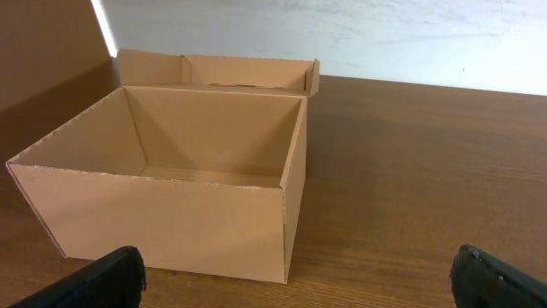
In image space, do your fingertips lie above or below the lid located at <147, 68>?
Below.
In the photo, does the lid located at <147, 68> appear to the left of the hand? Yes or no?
Yes.
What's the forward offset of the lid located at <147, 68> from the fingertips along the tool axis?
0.302 m.
